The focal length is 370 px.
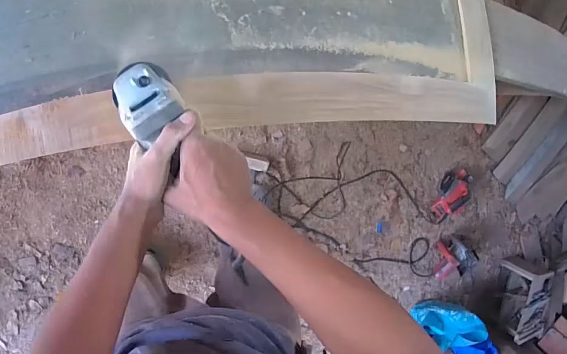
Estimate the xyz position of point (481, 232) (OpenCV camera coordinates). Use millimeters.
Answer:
(1080, 246, 1796)

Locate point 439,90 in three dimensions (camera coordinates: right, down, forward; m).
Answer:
(0.288, -0.168, 0.633)

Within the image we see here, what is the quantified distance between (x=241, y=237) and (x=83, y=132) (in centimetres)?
29.3

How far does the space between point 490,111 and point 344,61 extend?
0.337m

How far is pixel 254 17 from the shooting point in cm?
53.5

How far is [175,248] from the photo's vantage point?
1.319 m

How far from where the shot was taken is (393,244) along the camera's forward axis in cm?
158.6

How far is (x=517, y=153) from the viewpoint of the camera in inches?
67.38

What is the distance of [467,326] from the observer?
1441mm

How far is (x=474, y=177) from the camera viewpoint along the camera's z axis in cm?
172.8

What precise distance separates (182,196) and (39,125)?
265mm

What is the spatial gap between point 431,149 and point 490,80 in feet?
3.198

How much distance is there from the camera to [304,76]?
1.846 ft

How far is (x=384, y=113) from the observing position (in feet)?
1.963

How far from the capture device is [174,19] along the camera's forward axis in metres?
0.505

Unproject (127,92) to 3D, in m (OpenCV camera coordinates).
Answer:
(-0.178, -0.106, 0.406)
